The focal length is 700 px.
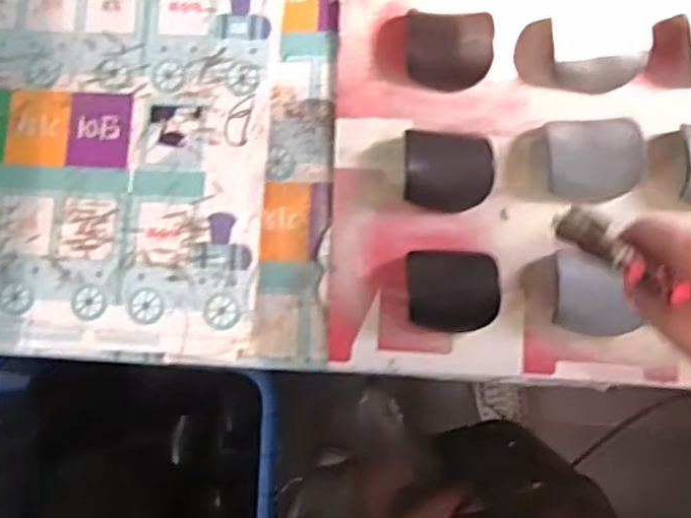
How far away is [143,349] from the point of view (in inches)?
30.01

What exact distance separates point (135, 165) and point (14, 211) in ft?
0.493

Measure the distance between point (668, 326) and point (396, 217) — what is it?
1.165 feet

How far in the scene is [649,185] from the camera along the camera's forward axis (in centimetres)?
73.1

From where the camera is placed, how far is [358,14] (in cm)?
77.3

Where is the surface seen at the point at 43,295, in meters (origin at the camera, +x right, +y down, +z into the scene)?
(-0.338, 0.040, 0.774)

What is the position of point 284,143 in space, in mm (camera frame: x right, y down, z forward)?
(-68, -128, 773)

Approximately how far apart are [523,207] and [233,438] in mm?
833

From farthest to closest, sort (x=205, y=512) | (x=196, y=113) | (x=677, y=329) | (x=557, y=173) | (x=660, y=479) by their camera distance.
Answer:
1. (x=660, y=479)
2. (x=205, y=512)
3. (x=196, y=113)
4. (x=557, y=173)
5. (x=677, y=329)

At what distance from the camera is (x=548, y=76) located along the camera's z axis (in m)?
0.745

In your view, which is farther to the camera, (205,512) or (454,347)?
(205,512)

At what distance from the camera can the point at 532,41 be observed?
0.745m

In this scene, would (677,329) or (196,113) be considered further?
(196,113)

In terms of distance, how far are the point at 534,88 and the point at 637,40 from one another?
11.2 cm

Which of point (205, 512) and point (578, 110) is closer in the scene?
point (578, 110)

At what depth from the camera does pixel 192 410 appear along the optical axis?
132.8 cm

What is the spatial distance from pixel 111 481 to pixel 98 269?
637 mm

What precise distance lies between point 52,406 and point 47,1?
2.602 ft

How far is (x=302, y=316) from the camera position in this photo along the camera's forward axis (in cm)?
75.3

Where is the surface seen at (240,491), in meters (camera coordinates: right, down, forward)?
(-0.201, 0.443, 1.325)

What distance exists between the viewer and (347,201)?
2.474ft

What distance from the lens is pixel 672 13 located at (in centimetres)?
74.8

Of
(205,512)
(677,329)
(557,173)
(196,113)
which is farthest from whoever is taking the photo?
(205,512)
